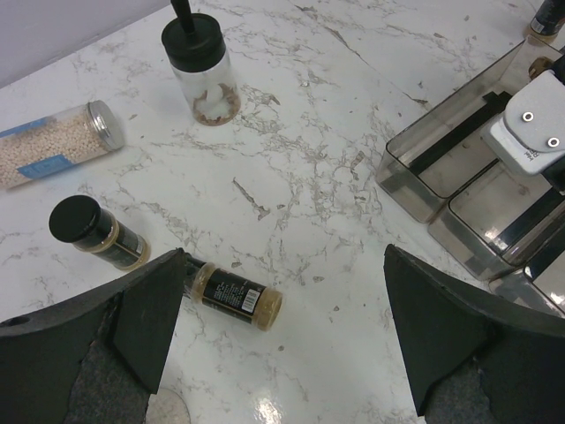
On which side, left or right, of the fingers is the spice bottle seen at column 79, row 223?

left

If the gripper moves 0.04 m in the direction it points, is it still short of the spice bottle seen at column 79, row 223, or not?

yes

